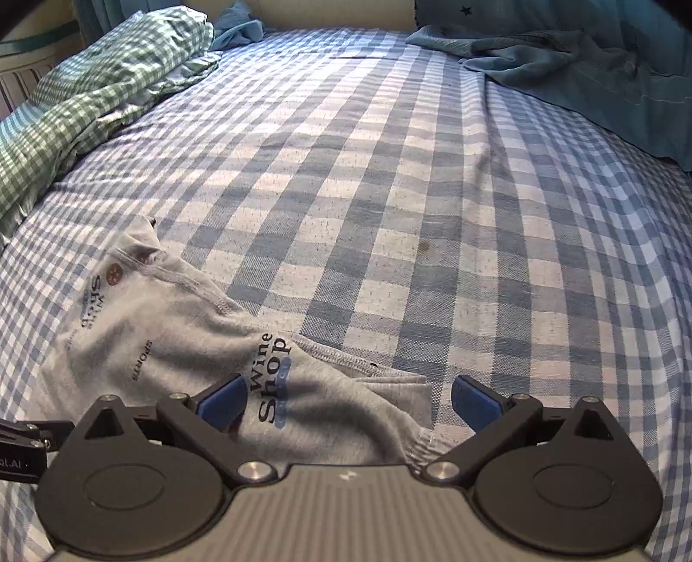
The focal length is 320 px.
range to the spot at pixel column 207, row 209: 10.6 in
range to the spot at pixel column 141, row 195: 11.6 in
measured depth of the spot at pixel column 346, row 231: 9.6 in
